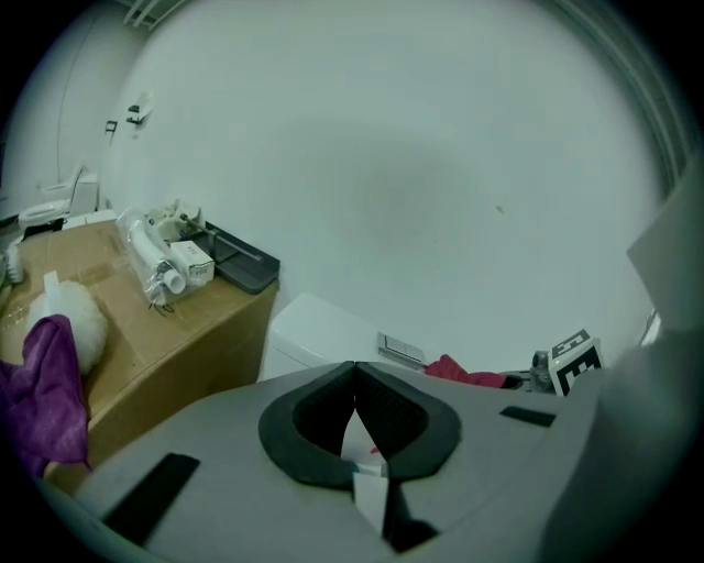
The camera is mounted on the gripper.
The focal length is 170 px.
depth check: point 260,228 vs the tank at 319,331, which is farther
Answer:
point 260,228
depth check: point 370,423 vs point 352,339, which is farther
Answer:
point 352,339
depth check: point 441,202 vs point 442,389, which is farther
Answer:
point 441,202
depth check: point 277,290 vs point 382,368, which is farther
Answer:
point 277,290
Measure the straight-line distance from point 352,339 to the tank at 319,331.
Answer:
5.2 cm
